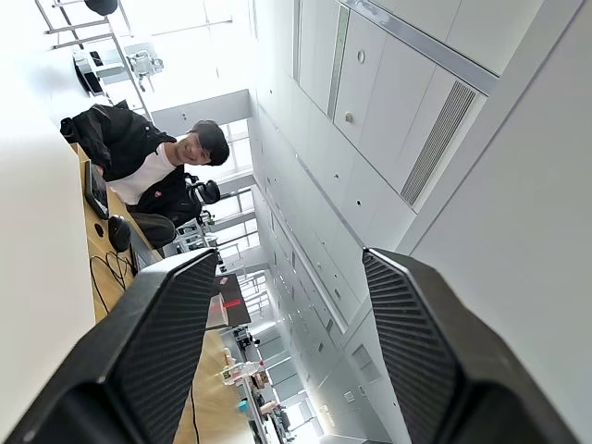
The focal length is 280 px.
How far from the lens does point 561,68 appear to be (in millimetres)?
1077

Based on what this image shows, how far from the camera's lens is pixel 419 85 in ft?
5.684

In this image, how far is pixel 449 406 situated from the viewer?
2.13 inches

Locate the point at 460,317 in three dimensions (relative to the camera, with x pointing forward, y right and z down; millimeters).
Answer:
(60, 35, 17)

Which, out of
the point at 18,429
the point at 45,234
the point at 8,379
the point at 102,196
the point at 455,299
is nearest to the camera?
the point at 18,429

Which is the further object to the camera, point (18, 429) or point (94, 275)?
point (94, 275)

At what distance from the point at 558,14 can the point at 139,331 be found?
163.8 cm

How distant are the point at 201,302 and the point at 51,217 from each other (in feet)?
1.538

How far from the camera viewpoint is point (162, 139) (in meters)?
1.052

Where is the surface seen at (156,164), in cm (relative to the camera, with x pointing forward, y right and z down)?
(105.3, -51.2, -27.6)

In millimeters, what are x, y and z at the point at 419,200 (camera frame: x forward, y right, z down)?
(2050, 917, -276)

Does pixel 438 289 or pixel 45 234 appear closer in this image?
pixel 438 289

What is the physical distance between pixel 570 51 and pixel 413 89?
0.829 m

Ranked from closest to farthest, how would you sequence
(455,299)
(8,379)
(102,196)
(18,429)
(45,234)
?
(18,429) → (455,299) → (8,379) → (45,234) → (102,196)

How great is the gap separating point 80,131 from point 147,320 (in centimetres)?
111.5

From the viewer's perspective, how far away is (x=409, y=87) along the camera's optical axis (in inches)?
70.58

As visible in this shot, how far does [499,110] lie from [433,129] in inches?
17.90

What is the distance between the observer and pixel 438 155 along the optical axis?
179.2cm

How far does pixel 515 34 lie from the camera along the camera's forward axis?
4.057 ft

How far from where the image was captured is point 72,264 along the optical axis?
16.72 inches

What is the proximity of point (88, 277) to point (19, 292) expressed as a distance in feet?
0.538

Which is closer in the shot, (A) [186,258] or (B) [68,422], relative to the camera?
(B) [68,422]

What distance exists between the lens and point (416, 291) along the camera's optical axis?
6.6 cm
